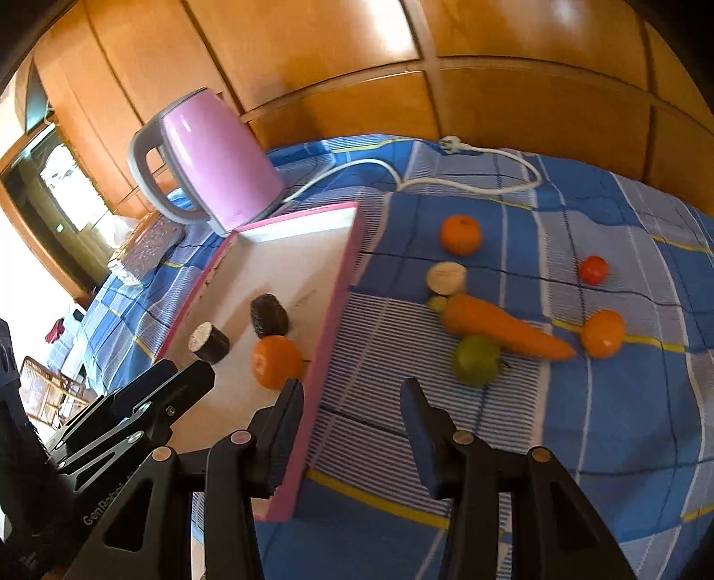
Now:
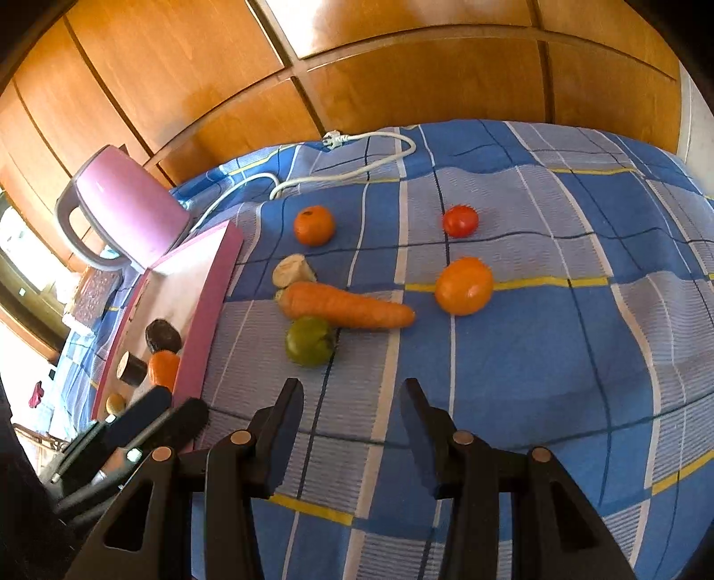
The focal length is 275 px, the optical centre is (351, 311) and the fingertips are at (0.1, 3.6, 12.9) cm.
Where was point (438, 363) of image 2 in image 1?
[581, 399]
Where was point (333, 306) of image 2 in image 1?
[505, 329]
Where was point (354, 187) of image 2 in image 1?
[488, 204]
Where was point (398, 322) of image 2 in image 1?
[556, 356]
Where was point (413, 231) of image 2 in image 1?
[552, 267]
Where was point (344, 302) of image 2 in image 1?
[514, 327]
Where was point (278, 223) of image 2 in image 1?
[410, 220]
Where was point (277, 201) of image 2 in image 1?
[406, 196]
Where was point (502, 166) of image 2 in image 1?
[616, 222]
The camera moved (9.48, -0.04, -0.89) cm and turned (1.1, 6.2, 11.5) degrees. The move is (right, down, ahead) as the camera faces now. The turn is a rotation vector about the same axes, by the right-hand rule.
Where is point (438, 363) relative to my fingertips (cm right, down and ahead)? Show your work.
Match in image 1: (581, 399)
Lens distortion: too large to triangulate
Depth by eye ≈ 15.4 cm
Right of the camera ≈ 5.1 cm
Down from the camera ≈ 3.1 cm
From the fingertips = (right, down, depth) − fingertips = (5.1, 3.1, 15.4) − (0.1, 3.6, 12.9) = (5.0, -0.5, 2.5) cm
Between the fingers? no
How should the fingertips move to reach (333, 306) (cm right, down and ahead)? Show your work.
Match in image 1: (505, 329)
Lens distortion: too large to triangulate
Depth by eye ≈ 17.9 cm
Right of the camera = (x − centre x) × depth / focal length = (333 − 351) × 17.9 / 275 = -1.2 cm
Down from the camera = (y − centre y) × depth / focal length = (306 − 311) × 17.9 / 275 = -0.3 cm
From the fingertips = (right, down, depth) − fingertips = (-1.2, -0.3, 17.9) − (0.1, 3.6, 12.9) = (-1.3, -3.9, 5.0) cm
Between the fingers? no
